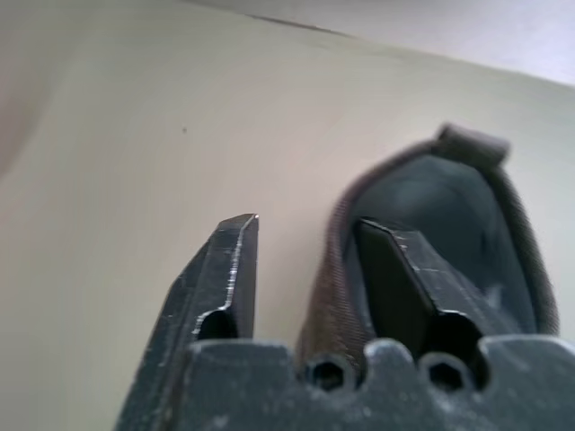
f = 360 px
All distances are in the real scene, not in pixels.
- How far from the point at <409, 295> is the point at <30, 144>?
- 7 inches
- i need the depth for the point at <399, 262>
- 3 inches
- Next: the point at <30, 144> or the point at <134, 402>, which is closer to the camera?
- The point at <134, 402>
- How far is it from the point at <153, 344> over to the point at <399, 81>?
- 6 inches
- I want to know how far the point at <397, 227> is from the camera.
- 3 inches
